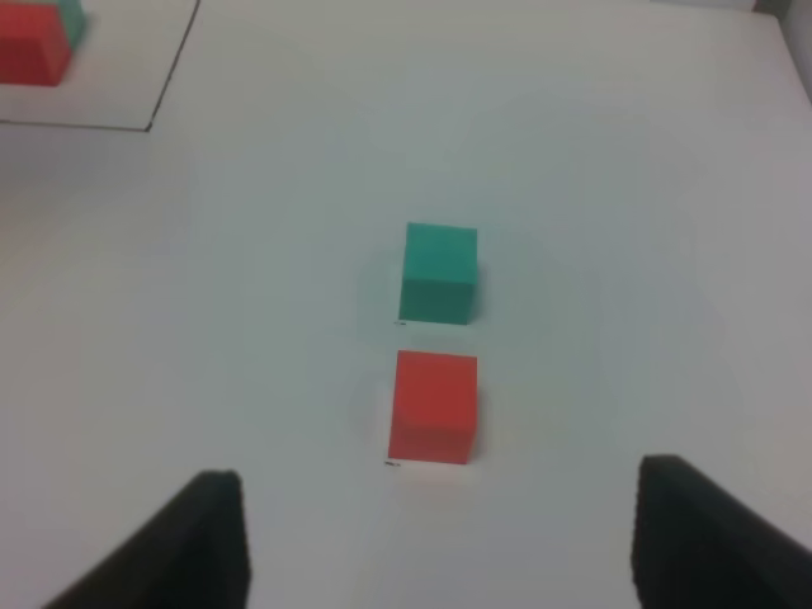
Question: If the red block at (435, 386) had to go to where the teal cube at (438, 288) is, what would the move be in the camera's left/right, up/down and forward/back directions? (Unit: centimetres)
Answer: Right: 0.3 centimeters, then up: 4.9 centimeters, then forward: 4.6 centimeters

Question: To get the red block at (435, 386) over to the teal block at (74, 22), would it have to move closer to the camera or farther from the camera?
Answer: Farther

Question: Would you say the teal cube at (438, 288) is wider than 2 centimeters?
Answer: Yes

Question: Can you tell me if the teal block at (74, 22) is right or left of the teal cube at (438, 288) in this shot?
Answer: Left

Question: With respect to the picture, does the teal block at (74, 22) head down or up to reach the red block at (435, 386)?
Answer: Down

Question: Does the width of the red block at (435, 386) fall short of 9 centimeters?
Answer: Yes

